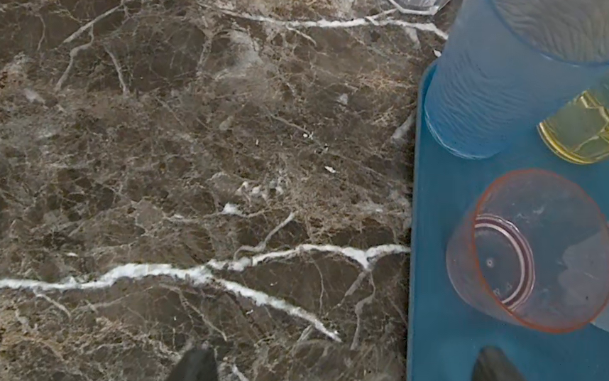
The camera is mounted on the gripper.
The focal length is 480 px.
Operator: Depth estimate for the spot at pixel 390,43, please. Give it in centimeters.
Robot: ~35.0 cm
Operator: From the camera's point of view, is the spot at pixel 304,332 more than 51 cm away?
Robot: no
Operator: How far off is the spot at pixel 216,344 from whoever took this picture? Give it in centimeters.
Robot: ~30.0 cm
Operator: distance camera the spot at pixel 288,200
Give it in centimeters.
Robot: ~32.0 cm
